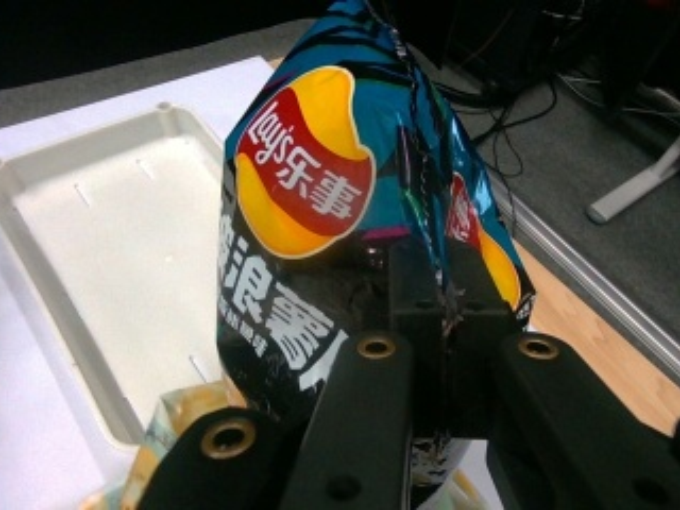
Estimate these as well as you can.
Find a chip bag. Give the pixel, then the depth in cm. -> column 338, row 213, 11.9 cm
